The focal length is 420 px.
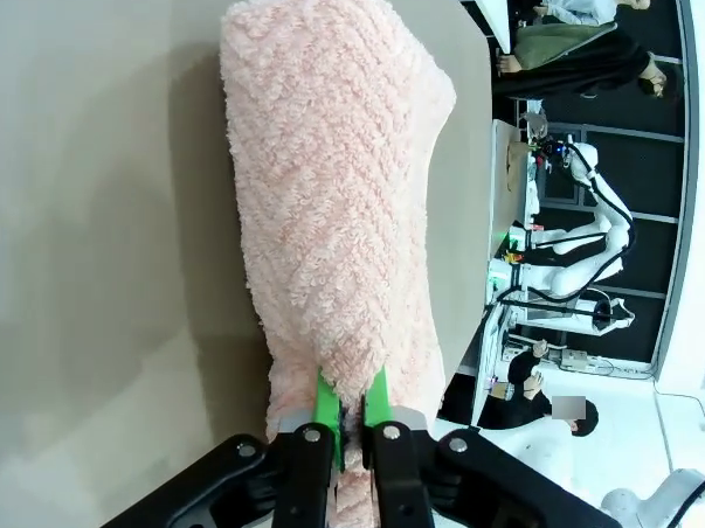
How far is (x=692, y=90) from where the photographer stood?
3052 millimetres

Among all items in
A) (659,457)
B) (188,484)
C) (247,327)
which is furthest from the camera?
(659,457)

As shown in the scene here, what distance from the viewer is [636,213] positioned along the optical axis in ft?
12.48

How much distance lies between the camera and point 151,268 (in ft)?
0.47

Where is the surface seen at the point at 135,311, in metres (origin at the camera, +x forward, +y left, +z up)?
(0.137, 0.078, -0.017)

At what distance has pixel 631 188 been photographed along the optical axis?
3760mm

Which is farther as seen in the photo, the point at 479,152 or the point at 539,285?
the point at 539,285

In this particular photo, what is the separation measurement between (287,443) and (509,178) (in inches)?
87.10

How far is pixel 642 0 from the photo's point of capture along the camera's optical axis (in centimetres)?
185.4

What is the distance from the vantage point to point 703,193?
3.19 meters

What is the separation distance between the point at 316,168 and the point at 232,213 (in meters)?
0.06

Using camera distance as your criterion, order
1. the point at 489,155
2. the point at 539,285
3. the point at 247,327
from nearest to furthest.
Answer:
the point at 247,327 < the point at 489,155 < the point at 539,285

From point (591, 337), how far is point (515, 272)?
3.60m

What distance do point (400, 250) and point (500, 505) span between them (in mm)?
91

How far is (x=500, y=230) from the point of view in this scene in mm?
1996

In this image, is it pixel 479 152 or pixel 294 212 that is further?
pixel 479 152

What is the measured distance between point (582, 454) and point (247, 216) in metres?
4.26

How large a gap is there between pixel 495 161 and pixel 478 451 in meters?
1.73

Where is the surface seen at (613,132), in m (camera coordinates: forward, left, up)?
(3.689, -2.711, 1.379)

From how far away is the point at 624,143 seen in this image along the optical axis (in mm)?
3665

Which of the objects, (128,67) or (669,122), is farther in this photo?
(669,122)

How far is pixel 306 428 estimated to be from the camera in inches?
4.29

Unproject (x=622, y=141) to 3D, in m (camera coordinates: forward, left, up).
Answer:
(3.672, -2.813, 1.284)
